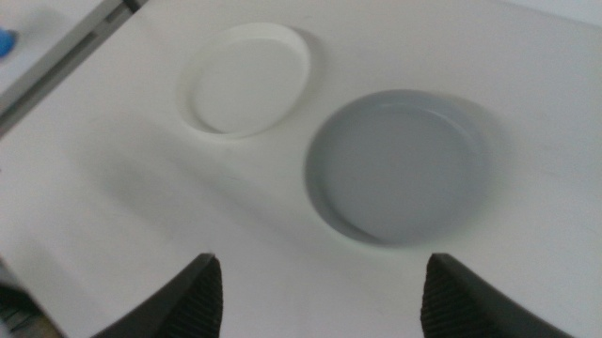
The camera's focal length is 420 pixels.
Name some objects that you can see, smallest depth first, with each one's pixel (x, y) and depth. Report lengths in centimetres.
1. white plate: [401, 166], 43.5 cm
2. white plate: [245, 80], 56.4 cm

